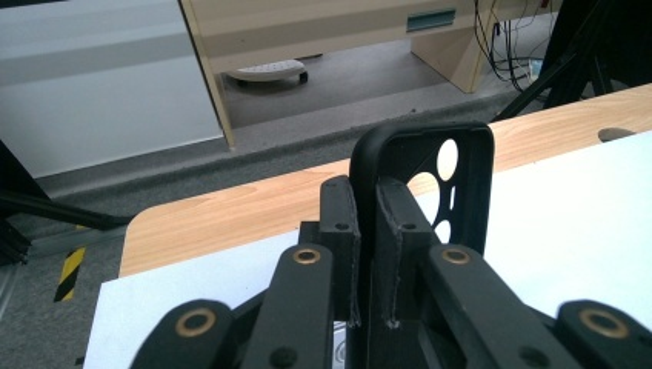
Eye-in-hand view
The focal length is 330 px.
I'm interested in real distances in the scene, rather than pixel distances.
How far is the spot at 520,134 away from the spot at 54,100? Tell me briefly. Estimated: 52.5 inches.
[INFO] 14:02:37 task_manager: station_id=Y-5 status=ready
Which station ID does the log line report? Y-5
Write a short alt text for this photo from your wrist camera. A robot gripper's black jaws hold a black phone case upright above a table with a white surface.
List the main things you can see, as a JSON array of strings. ["black gripper jaws", "black phone case", "wooden table", "white sheet on the table", "grey floor", "yellow and black striped tape", "cables"]
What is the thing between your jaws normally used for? Protecting a phone
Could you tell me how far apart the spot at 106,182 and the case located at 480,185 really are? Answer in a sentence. It's about 58.6 inches.
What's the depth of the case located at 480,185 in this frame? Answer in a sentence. That's 5.6 inches.
